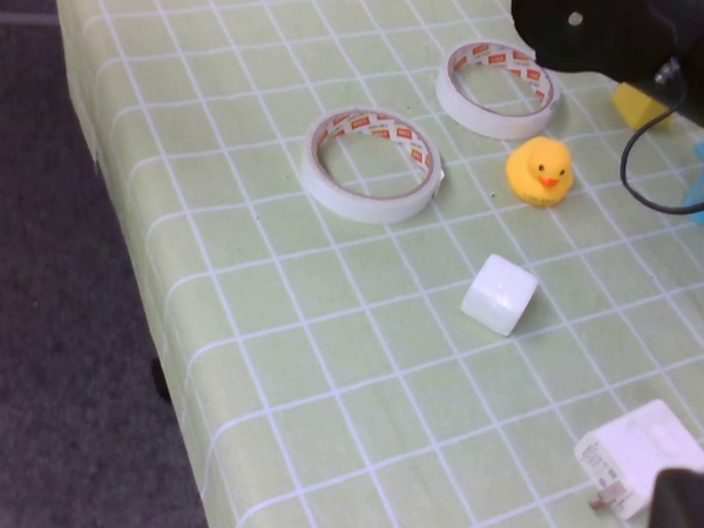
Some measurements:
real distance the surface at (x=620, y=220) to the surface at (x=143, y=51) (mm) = 364
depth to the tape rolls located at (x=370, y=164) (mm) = 582
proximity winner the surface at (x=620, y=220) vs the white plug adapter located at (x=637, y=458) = white plug adapter located at (x=637, y=458)
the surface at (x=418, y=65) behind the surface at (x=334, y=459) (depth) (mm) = 216
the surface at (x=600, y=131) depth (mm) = 640
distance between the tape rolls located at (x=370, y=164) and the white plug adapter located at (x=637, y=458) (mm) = 264
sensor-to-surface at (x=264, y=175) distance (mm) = 561
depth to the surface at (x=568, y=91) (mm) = 663
